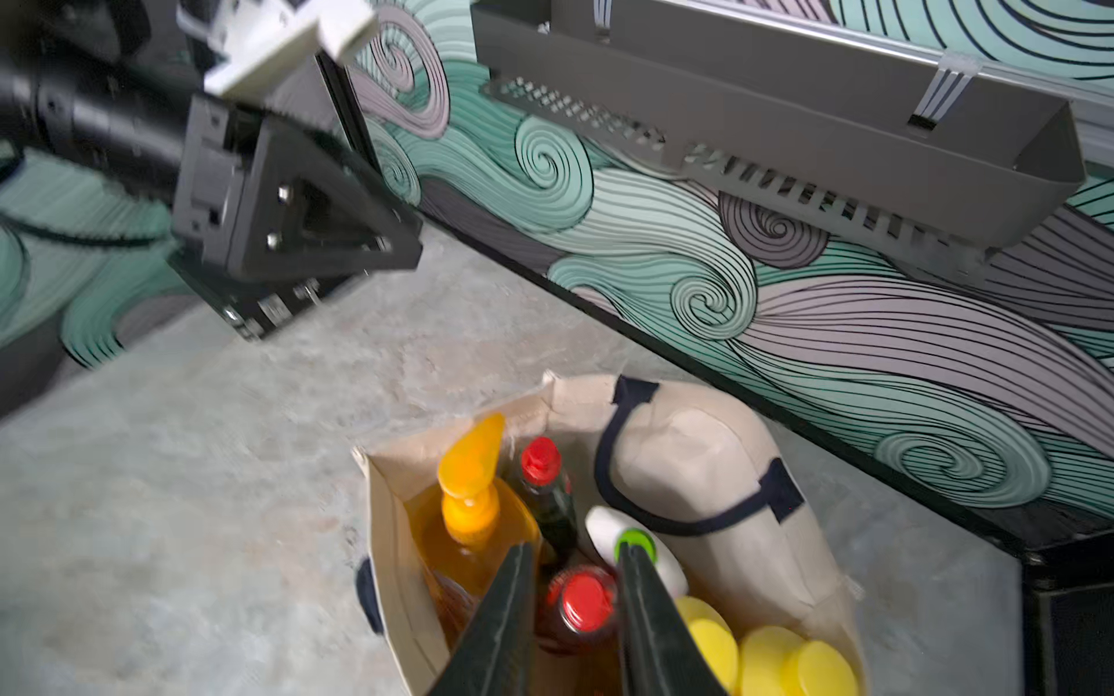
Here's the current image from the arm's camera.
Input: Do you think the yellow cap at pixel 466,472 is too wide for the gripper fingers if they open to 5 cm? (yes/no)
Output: No.
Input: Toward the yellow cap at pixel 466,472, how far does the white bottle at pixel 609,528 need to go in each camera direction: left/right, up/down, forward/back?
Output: Left 9.0 cm, up 5.6 cm and back 6.0 cm.
